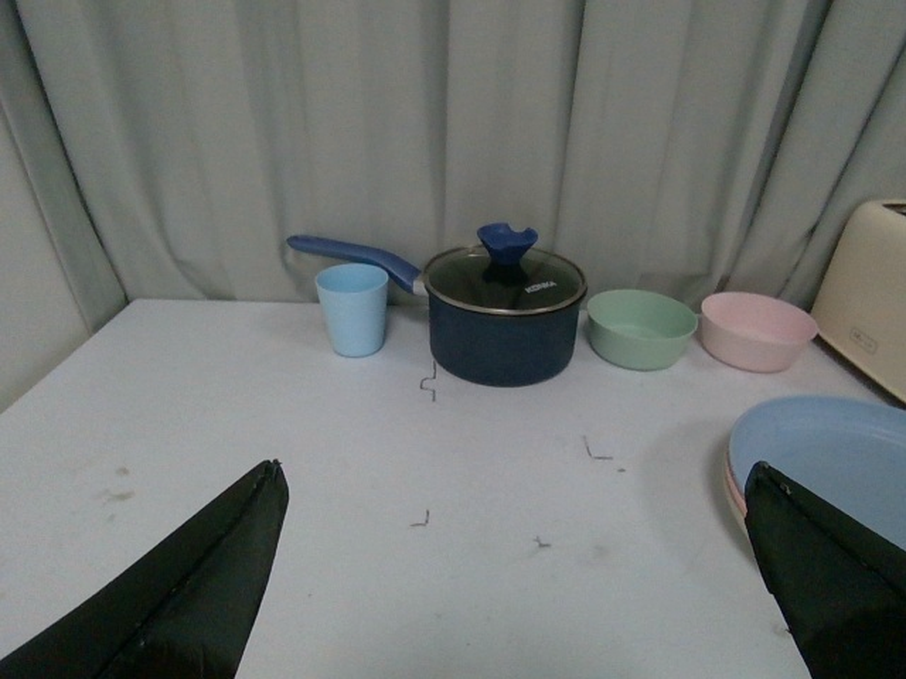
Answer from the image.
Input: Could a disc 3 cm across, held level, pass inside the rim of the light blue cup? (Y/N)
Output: Y
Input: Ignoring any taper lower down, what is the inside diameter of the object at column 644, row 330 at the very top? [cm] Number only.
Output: 11
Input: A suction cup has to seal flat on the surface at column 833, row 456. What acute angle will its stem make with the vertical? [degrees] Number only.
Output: 8
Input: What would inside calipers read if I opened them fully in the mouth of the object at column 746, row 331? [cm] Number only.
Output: 11
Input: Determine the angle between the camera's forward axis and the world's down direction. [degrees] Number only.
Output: 60
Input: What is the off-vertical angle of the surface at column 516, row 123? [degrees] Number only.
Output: 7
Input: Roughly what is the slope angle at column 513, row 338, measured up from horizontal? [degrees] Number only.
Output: 83
